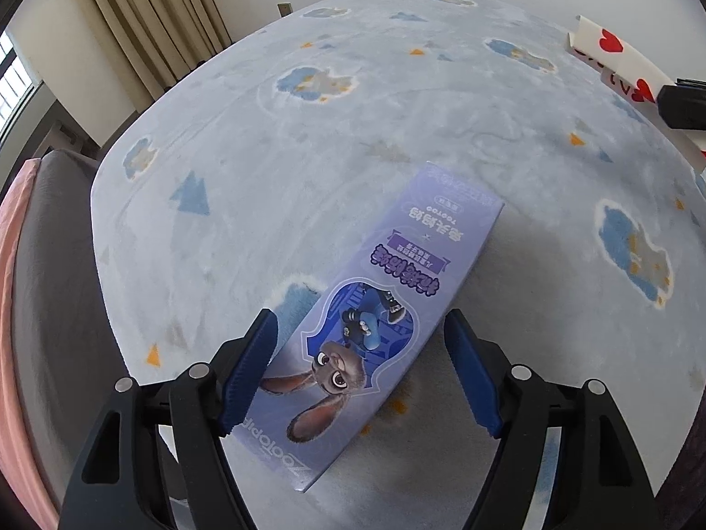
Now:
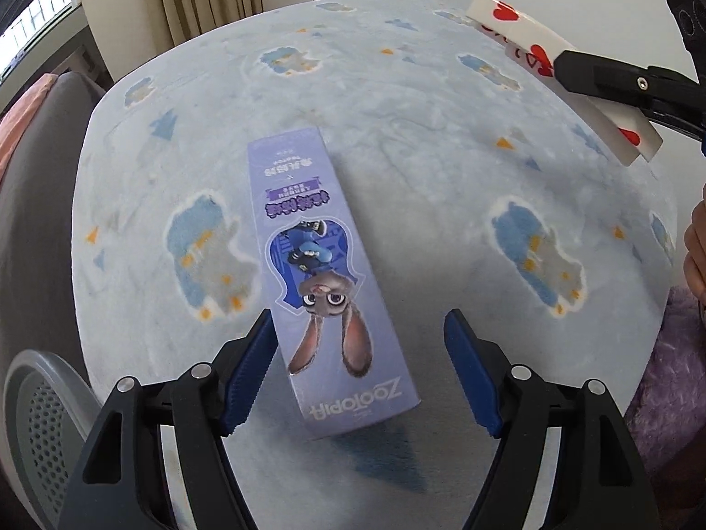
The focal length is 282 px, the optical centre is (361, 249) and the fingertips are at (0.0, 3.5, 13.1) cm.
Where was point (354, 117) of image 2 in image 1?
[431, 141]
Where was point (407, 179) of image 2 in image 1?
[520, 208]
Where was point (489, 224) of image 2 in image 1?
[598, 237]
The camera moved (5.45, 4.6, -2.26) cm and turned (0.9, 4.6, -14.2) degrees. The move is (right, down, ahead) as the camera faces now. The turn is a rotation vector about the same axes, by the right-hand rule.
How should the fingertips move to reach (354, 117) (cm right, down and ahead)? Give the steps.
In image 1: (431, 141)
Lens distortion: too large to triangulate
Depth by eye ≈ 20.1 cm
Right of the camera ≈ -0.6 cm
Down from the camera ≈ -10.2 cm
Offset = (right, down, depth) − fingertips = (-0.6, -10.2, 20.1) − (0.0, 3.5, 13.1) = (-0.6, -13.7, 7.0) cm
Between the fingers? no
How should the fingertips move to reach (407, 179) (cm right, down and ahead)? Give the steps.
In image 1: (520, 208)
Lens distortion: too large to triangulate
Depth by eye ≈ 17.6 cm
Right of the camera ≈ 3.0 cm
Down from the camera ≈ -4.5 cm
Offset = (right, down, depth) − fingertips = (3.0, -4.5, 17.6) − (0.0, 3.5, 13.1) = (3.0, -8.0, 4.5) cm
Between the fingers? no
